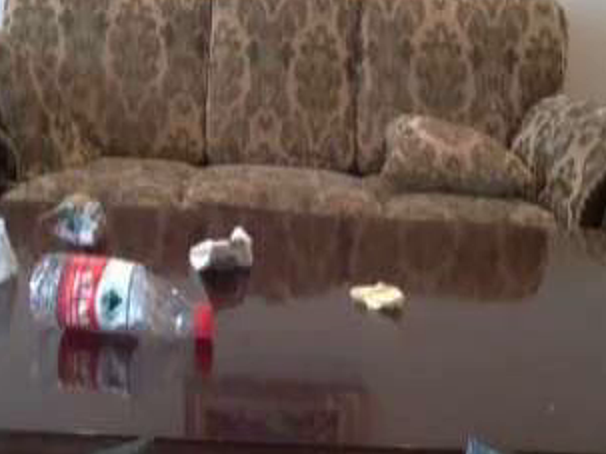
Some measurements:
real length of the bottle at 81,293 (m)	0.212
the bottle at 81,293 camera distance (m)	0.760
